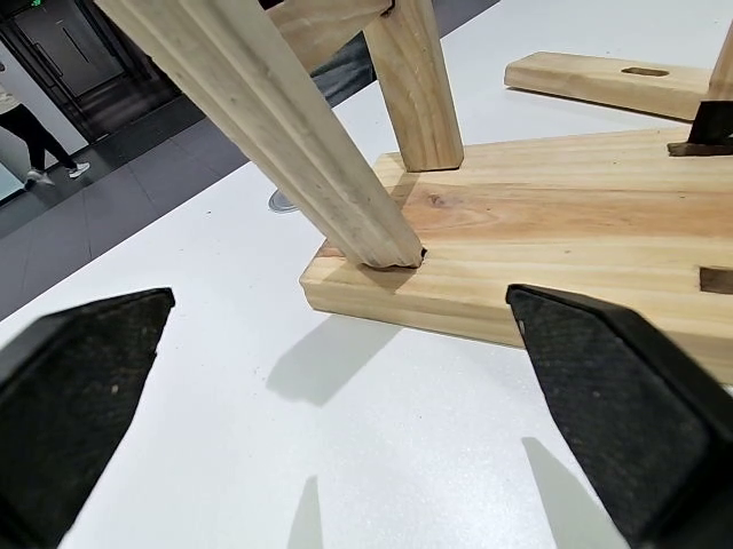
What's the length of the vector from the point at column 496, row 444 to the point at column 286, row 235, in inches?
Best guess: 8.8 inches.
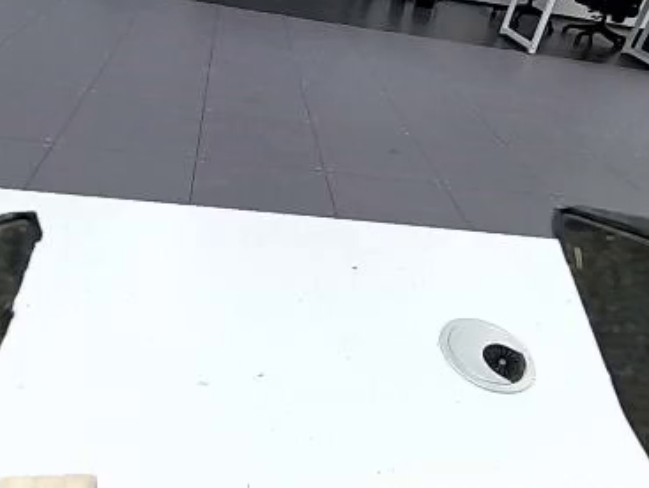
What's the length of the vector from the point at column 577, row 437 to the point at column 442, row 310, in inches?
Best guess: 4.6 inches.
